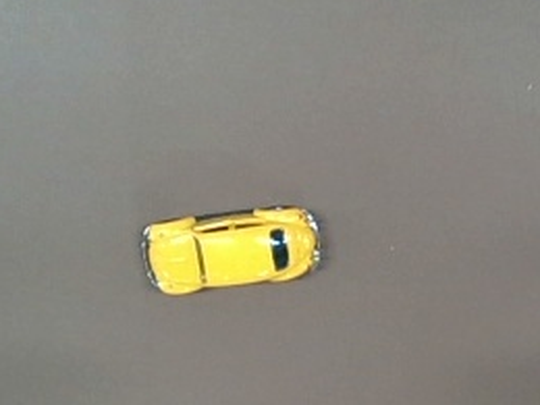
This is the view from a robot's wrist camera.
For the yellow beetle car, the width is 0.05 metres.
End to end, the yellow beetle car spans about 0.11 metres.
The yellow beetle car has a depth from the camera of 0.49 metres.
